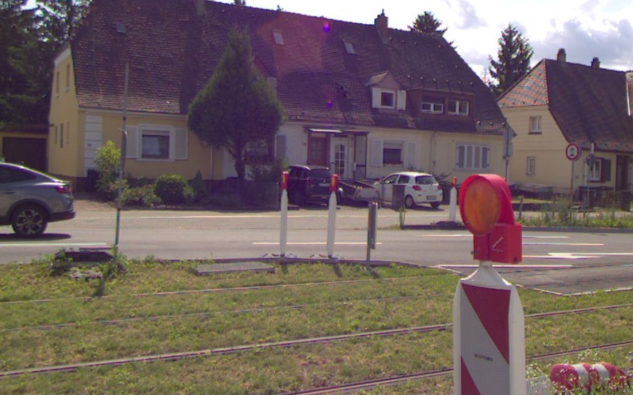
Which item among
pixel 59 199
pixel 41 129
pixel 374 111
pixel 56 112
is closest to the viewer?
pixel 59 199

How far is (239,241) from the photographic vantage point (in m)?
14.1

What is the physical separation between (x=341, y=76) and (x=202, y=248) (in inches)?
963

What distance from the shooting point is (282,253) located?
38.9 feet

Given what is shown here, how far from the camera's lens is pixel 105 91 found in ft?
95.7

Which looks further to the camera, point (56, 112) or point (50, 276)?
point (56, 112)

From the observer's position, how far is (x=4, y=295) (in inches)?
335

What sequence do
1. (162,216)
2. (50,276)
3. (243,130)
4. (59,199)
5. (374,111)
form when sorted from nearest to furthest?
1. (50,276)
2. (59,199)
3. (162,216)
4. (243,130)
5. (374,111)

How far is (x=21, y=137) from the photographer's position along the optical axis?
39118mm

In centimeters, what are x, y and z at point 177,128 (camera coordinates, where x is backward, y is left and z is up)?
(-3042, 608, 293)

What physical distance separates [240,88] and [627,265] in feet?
60.5

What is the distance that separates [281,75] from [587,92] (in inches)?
944

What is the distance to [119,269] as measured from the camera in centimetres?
1031

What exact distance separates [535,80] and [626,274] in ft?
117

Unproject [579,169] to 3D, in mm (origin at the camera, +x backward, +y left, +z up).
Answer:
(-42754, -16447, 1702)

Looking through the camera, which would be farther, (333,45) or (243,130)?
(333,45)

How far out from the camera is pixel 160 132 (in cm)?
3059

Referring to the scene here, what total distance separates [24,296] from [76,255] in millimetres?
1917

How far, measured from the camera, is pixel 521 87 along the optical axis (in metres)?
46.0

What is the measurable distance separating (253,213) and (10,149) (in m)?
22.9

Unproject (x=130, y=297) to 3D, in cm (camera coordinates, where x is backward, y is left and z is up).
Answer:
(-870, 233, -119)

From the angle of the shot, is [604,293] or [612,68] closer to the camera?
[604,293]

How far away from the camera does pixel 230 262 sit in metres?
11.0
